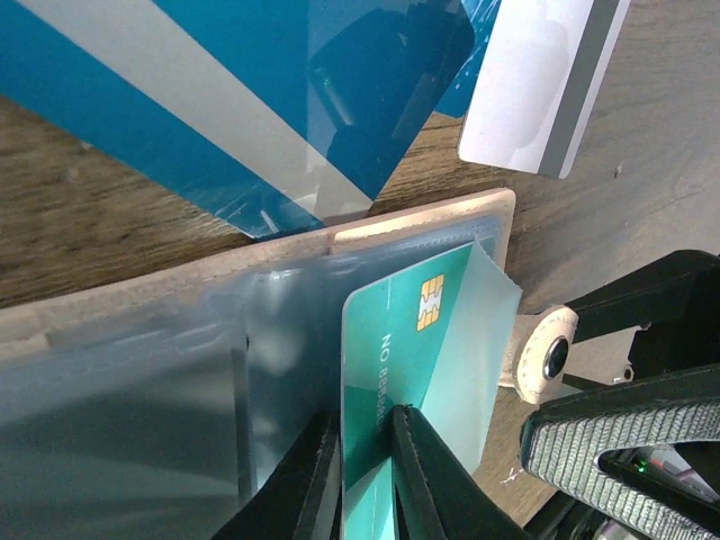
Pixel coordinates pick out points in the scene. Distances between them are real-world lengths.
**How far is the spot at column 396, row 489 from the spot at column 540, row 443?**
They're about 33 millimetres apart.

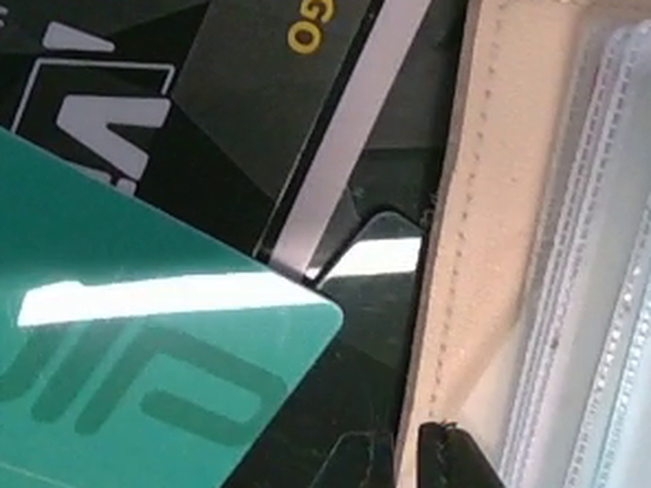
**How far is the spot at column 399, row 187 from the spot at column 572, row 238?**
They're about 25 millimetres apart.

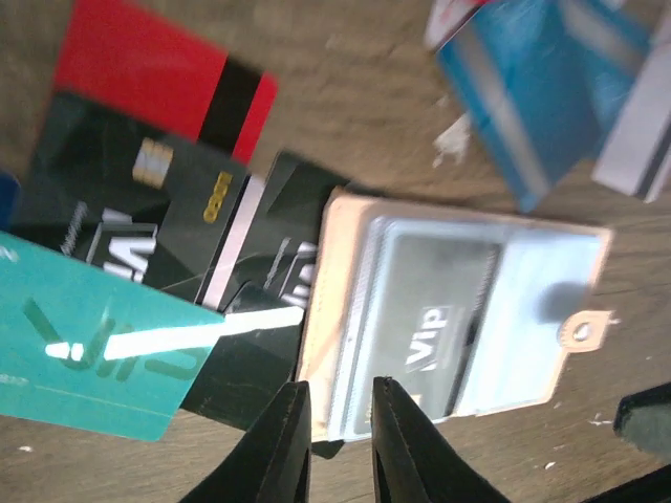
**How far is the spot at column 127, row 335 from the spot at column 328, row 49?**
They're about 112 millimetres apart.

